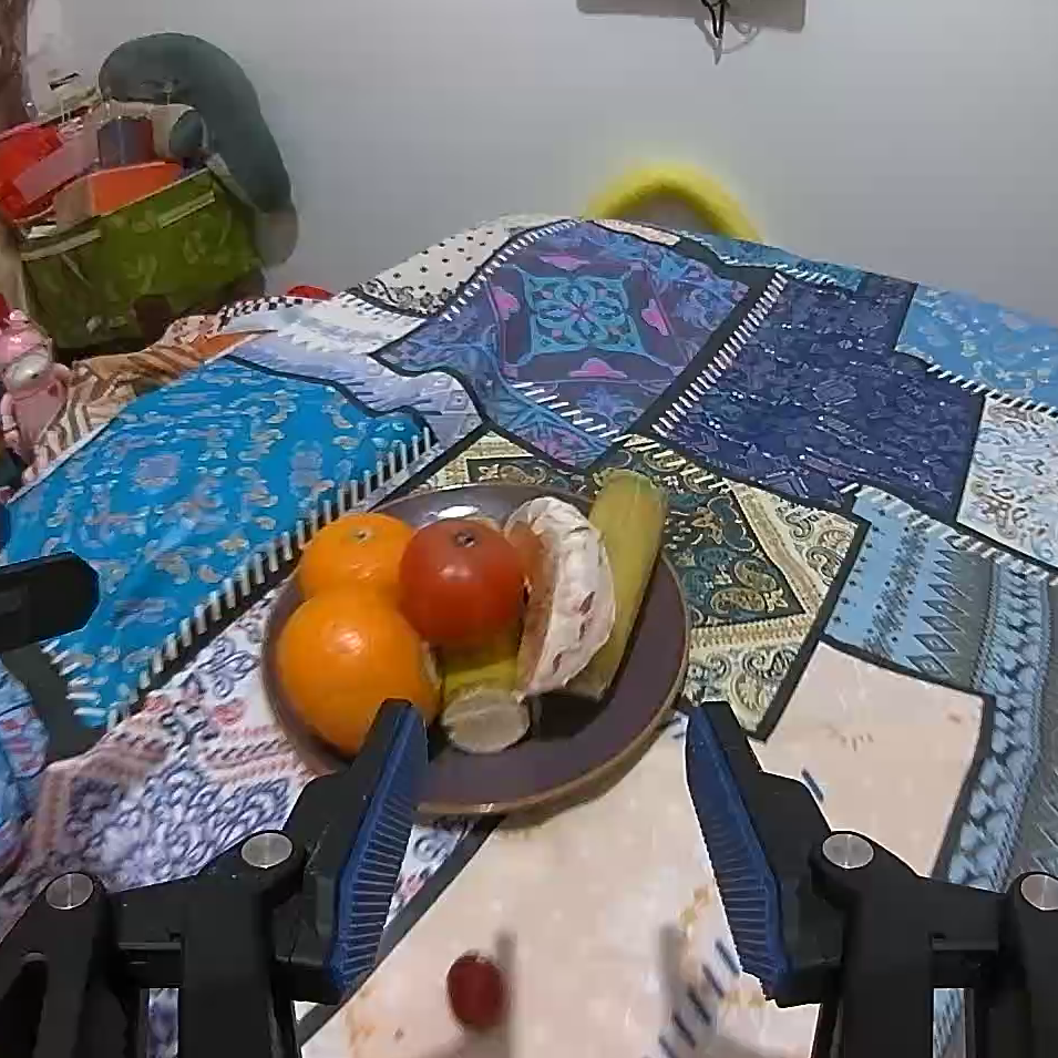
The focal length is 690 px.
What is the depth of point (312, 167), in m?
1.324
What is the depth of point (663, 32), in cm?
96.0
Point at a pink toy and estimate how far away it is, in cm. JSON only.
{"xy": [19, 348], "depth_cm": 69.1}
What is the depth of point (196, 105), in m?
1.112
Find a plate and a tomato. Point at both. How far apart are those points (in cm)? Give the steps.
Plate: pixel (579, 742), depth ≈ 26.3 cm
Tomato: pixel (462, 577), depth ≈ 24.3 cm
Offset across the image ≈ 7.9 cm
Depth offset = 26.3 − 24.3 = 2.0 cm
Straight-line distance = √(offset across the image² + depth offset²) = √(7.9² + 2.0²) = 8.1 cm
